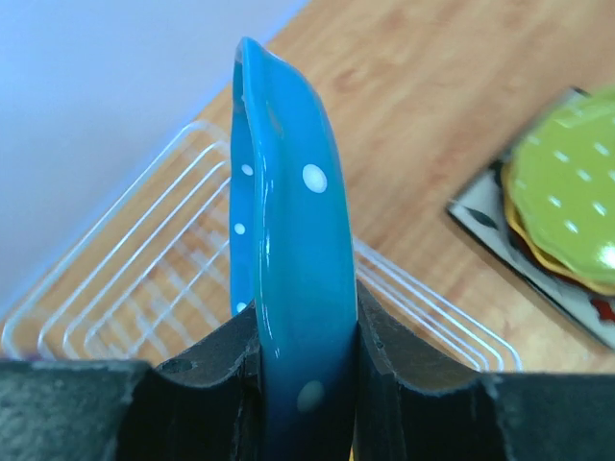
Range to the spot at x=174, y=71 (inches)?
21.9 in
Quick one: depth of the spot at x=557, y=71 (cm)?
49.2 cm
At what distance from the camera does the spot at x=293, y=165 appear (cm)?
10.0 cm
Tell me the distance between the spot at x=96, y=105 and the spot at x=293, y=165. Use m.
0.500 m
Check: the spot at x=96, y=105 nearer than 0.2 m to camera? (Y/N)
N
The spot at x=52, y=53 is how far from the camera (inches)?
17.5 in
